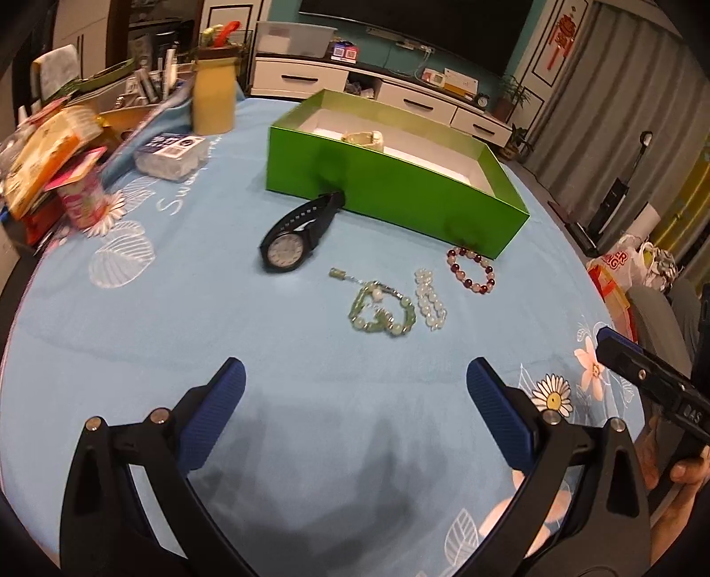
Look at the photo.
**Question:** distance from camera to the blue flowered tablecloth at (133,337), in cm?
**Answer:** 14.1 cm

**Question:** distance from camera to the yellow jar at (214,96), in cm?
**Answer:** 28.0 cm

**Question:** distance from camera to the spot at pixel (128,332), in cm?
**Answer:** 14.1 cm

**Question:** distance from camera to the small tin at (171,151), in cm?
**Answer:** 22.7 cm

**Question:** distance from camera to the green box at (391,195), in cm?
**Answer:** 25.4 cm

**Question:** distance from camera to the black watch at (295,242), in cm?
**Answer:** 20.0 cm

